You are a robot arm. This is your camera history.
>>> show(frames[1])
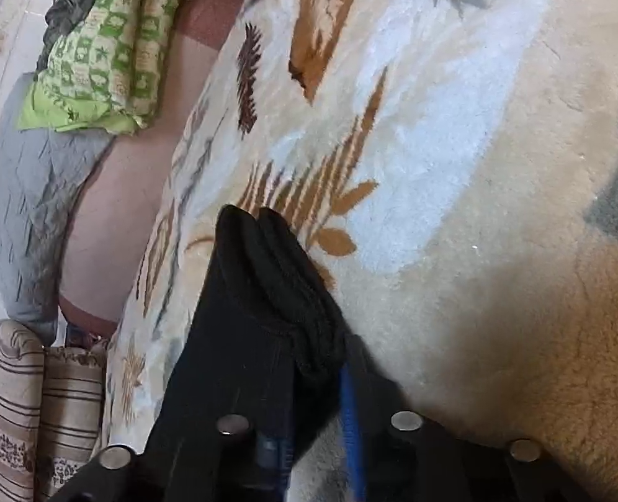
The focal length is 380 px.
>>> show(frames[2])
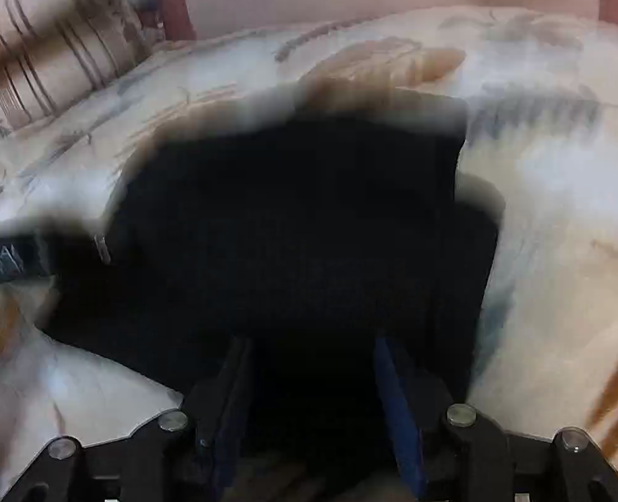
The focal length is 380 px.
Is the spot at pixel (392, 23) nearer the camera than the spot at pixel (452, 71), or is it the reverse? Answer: the spot at pixel (452, 71)
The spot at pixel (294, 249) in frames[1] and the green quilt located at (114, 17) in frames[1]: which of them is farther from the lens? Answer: the green quilt located at (114, 17) in frames[1]
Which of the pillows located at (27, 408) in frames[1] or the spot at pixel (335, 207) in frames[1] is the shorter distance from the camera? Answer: the spot at pixel (335, 207) in frames[1]
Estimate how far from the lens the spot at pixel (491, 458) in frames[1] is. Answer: about 0.064 m
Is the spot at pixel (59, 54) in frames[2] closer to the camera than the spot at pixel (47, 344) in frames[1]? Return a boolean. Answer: true
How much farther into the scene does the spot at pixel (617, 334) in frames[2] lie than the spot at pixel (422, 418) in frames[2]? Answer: about 0.024 m
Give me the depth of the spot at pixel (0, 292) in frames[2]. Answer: about 0.205 m
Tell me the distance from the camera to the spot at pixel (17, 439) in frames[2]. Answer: about 0.133 m
